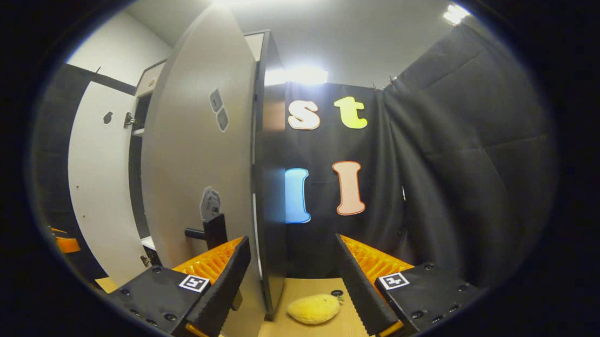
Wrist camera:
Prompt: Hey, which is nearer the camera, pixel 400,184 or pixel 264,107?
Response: Pixel 264,107 is closer to the camera.

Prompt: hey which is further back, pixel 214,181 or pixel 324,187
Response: Farther: pixel 324,187

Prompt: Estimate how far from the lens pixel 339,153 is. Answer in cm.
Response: Its depth is about 87.4 cm.

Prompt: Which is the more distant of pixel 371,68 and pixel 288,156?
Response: Farther: pixel 371,68

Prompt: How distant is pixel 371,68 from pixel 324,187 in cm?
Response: About 119.0 cm.

